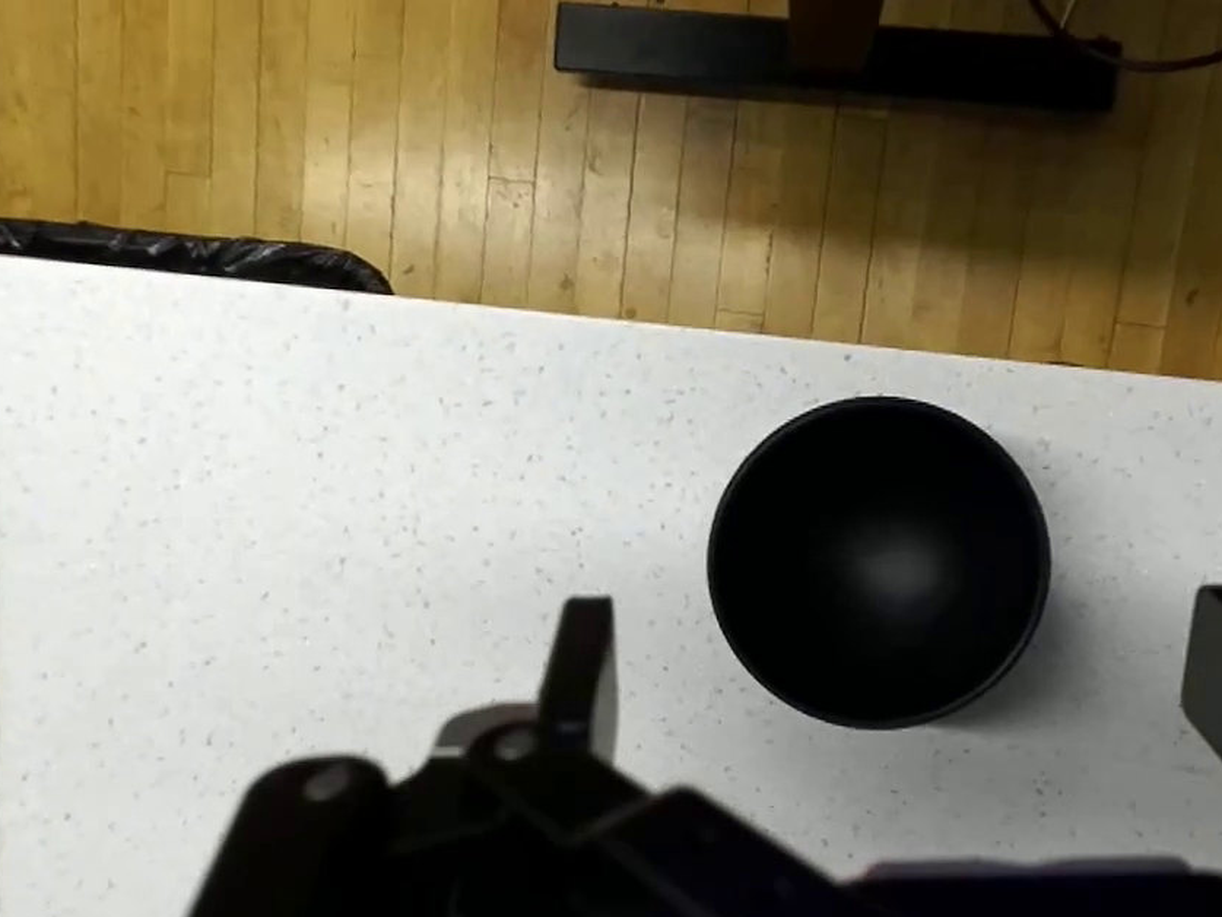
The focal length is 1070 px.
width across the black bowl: 5 in
